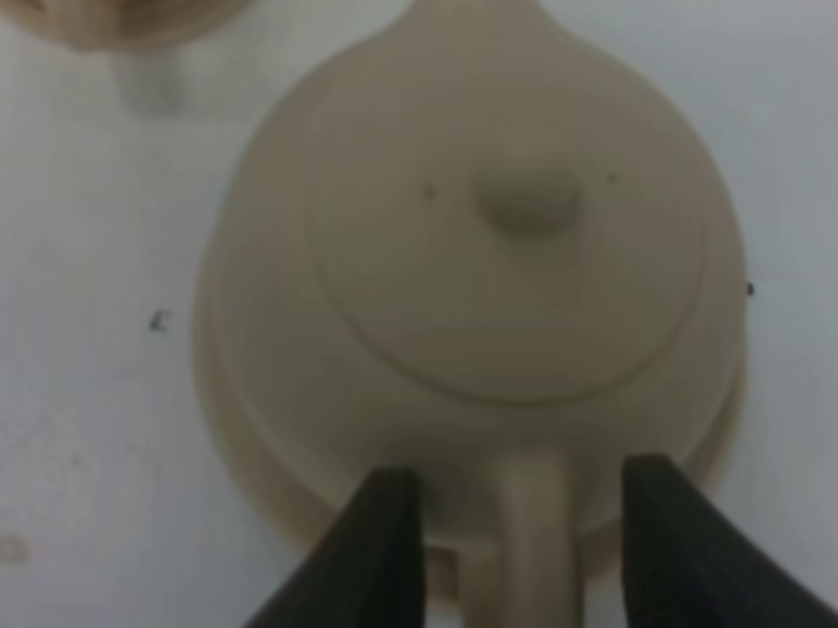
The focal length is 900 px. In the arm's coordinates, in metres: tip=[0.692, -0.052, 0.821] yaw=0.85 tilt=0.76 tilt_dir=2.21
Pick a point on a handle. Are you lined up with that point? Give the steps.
Handle: pixel (530, 560)
Spot straight below the gripper: (498, 498)
Offset right in the image ≈ 0.003 m
Offset up in the image ≈ -0.008 m
Image right, in the arm's axes = (cos(yaw), sin(yaw)) = (cos(0.85), sin(0.85)) = (0.660, 0.751)
Image up, in the arm's axes = (-sin(yaw), cos(yaw)) = (-0.751, 0.660)
Move = offset right * image right + offset up * image up = 0.003 * (0.660, 0.751) + (-0.008) * (-0.751, 0.660) = (0.008, -0.003) m
Goal = tip + move = (0.692, -0.052) + (0.008, -0.003) = (0.700, -0.055) m
Distance to move = sqrt(0.008^2 + (-0.003)^2) = 0.009 m
Lined up (within 0.02 m)? 0.009 < 0.02, so yes
